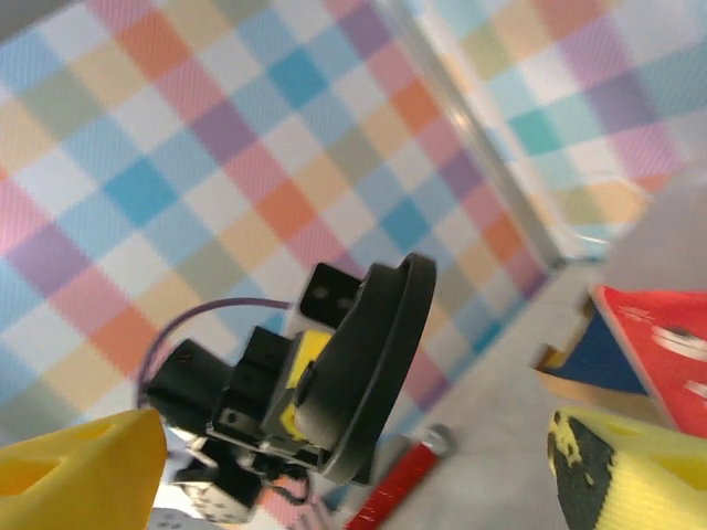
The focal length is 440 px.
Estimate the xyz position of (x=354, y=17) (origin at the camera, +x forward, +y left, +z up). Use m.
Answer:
(0.837, -0.011, 0.485)

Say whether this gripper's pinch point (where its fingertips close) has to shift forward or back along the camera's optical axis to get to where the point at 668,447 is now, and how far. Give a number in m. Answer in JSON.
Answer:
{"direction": "back", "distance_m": 0.022}

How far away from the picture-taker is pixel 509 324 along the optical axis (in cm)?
91.0

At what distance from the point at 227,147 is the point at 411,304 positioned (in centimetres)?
71.2

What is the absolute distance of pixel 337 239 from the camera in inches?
33.11

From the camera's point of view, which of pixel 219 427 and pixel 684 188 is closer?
pixel 219 427

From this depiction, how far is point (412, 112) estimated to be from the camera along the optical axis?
88.8 cm

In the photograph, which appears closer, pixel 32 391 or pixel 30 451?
pixel 30 451

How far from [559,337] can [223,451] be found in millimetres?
649

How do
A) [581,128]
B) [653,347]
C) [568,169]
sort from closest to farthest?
[653,347] < [581,128] < [568,169]

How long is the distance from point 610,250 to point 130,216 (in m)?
0.690

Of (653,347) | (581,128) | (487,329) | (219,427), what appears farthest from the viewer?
(487,329)

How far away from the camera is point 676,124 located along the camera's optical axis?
2.022 feet

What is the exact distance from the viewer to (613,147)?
0.715 m

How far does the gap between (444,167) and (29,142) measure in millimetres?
743

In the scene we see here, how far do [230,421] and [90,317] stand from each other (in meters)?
0.571

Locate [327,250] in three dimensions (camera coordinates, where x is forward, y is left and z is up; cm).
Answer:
(83.4, 4.0, 3.2)

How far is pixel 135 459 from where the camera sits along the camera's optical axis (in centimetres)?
8.3

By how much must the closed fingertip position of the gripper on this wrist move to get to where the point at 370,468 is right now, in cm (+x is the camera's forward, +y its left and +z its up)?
(16.1, -1.2, -8.4)

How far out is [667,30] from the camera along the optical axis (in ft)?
1.805

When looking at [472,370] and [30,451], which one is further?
[472,370]

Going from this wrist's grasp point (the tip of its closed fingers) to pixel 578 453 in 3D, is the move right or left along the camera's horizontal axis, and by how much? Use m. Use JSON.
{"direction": "right", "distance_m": 0.042}

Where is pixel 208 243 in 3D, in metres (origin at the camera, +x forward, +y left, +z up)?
(0.761, 0.246, 0.041)

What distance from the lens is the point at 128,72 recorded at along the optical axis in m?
0.709

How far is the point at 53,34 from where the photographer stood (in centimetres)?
67.3

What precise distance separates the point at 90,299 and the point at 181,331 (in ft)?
0.500

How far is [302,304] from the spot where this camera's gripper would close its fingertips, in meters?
0.203
